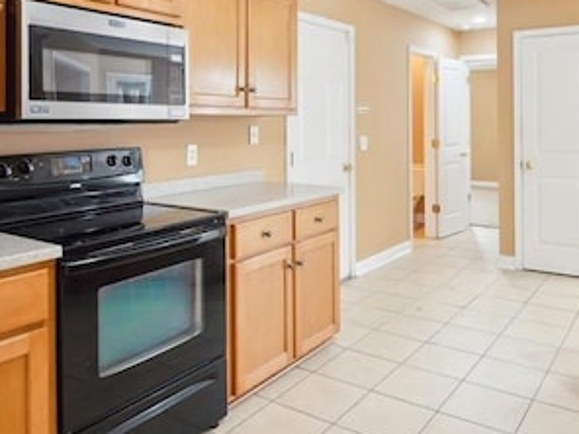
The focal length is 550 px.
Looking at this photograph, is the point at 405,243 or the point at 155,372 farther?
the point at 405,243

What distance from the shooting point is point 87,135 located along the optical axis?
253 cm

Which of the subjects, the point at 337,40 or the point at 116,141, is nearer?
the point at 116,141

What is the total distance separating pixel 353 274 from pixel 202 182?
1904mm

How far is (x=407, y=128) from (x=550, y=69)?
1.42m

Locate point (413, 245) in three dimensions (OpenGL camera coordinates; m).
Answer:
(1.30, -0.26, -5.69)

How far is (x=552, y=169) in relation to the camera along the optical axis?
450 centimetres

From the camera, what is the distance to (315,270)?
120 inches

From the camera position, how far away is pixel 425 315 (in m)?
3.75

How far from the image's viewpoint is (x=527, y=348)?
3186 mm

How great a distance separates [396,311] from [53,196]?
2391mm

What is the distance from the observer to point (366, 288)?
436cm

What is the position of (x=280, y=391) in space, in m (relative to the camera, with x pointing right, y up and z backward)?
(-0.03, -0.82, -2.81)

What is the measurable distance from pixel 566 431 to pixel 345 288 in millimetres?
2146

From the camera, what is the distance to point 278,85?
10.6 feet

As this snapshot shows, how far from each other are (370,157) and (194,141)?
2104 millimetres

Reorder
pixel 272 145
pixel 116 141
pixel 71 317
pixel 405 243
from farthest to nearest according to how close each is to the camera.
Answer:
pixel 405 243
pixel 272 145
pixel 116 141
pixel 71 317

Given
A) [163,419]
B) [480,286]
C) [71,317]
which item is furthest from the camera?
[480,286]

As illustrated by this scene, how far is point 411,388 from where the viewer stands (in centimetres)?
280

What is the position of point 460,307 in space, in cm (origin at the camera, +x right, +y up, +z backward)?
(121, -61, -388)

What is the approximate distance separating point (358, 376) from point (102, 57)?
6.49 feet

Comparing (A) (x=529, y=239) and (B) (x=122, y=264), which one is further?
(A) (x=529, y=239)

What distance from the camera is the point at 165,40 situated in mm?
2374
